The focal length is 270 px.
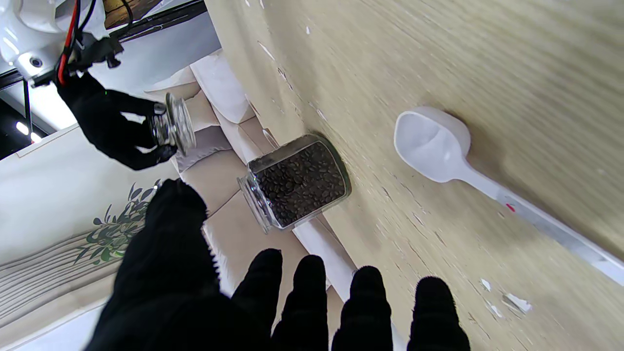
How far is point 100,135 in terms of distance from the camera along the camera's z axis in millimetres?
329

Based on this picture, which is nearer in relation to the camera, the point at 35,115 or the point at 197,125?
the point at 197,125

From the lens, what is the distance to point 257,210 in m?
0.359

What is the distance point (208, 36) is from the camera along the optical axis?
2230 millimetres

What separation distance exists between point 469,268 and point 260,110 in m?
0.737

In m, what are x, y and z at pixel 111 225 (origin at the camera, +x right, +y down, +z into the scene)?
(-0.587, 0.140, 0.817)

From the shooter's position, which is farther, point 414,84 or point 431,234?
point 431,234

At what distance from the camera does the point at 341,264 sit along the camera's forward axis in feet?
2.172

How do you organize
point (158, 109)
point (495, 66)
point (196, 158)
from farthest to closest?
point (196, 158) → point (158, 109) → point (495, 66)

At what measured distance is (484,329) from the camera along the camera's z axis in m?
0.244

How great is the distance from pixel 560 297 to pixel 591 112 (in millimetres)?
116

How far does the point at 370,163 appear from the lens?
296 millimetres

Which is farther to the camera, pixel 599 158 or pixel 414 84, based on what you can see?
pixel 414 84

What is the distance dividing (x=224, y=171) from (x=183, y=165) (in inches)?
5.85

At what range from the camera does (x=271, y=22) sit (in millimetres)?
371

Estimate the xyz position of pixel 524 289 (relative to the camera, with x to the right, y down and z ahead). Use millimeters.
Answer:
(149, 73, 176)

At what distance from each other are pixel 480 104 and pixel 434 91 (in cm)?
3.1

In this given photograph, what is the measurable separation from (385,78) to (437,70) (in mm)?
52

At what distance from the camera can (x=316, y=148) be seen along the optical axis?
373 millimetres

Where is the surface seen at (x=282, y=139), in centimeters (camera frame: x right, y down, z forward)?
(-5.1, -11.0, 71.6)

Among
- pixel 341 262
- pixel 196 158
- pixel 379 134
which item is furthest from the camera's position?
pixel 196 158

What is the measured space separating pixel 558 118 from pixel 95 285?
0.891m

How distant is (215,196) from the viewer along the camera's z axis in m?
0.839
